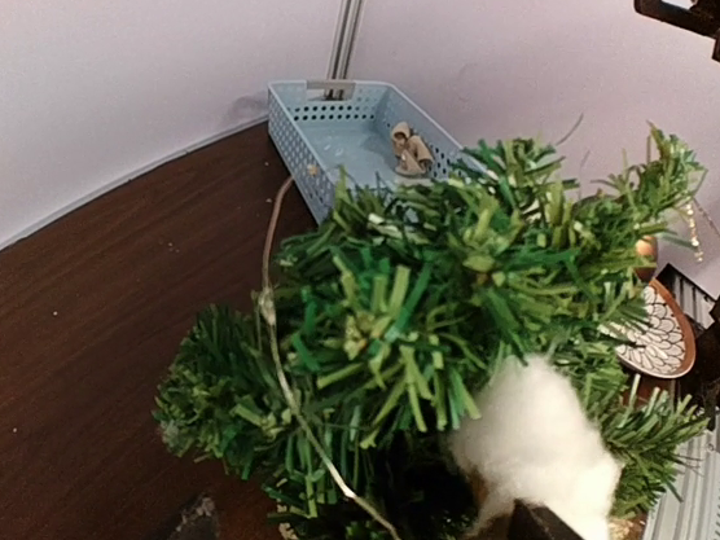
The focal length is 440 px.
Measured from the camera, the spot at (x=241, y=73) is 0.615 m away.
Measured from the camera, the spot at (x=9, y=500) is 0.219 m away.
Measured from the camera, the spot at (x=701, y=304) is 0.579 m away.
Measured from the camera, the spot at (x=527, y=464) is 0.082 m away.
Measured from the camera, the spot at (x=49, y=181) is 0.431 m away.
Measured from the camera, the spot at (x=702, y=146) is 0.510 m away.
